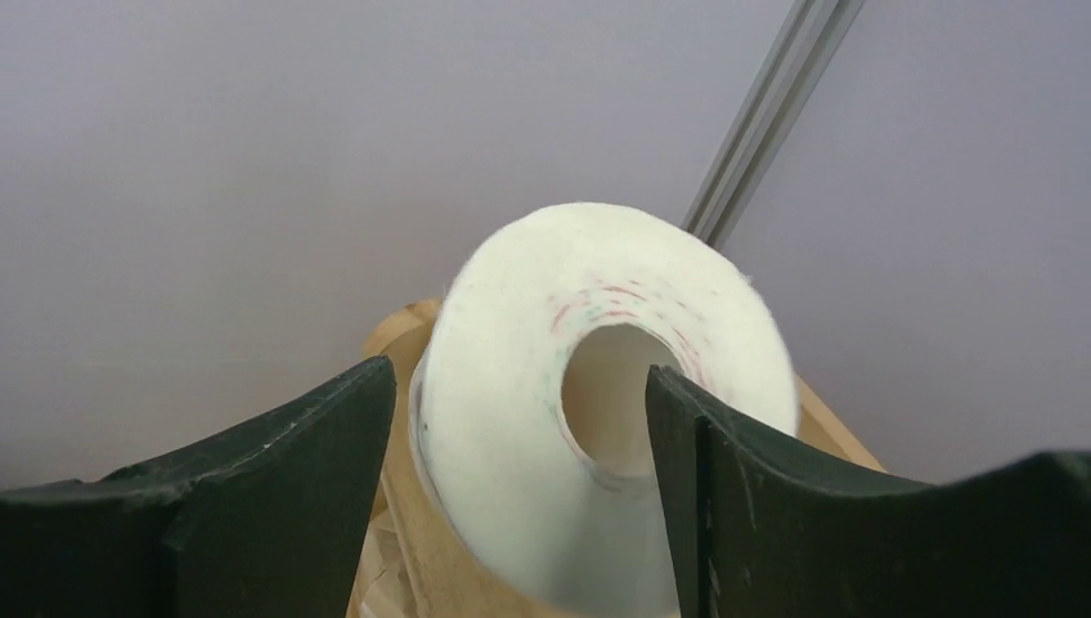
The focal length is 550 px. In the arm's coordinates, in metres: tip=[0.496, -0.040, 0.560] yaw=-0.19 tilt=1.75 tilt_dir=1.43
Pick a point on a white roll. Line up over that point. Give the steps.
White roll: at (592, 296)
Going straight down, the gripper lands at: (518, 372)
Gap right in the image ≈ 0.017 m
Gap up in the image ≈ 0.018 m
Image right, in the arm's axes = (cos(yaw), sin(yaw)) = (cos(-0.19), sin(-0.19)) = (0.982, -0.189)
Image up, in the arm's axes = (-sin(yaw), cos(yaw)) = (0.189, 0.982)
Move = gap right · image right + gap up · image up = 0.017 · (0.982, -0.189) + 0.018 · (0.189, 0.982) = (0.020, 0.014) m
New position = tip + move = (0.496, -0.040) + (0.020, 0.014) = (0.516, -0.026) m
Distance to move = √(0.020² + 0.014²) = 0.024 m
Lined up before the move (within 0.02 m)? 0.024 ≥ 0.02, so no
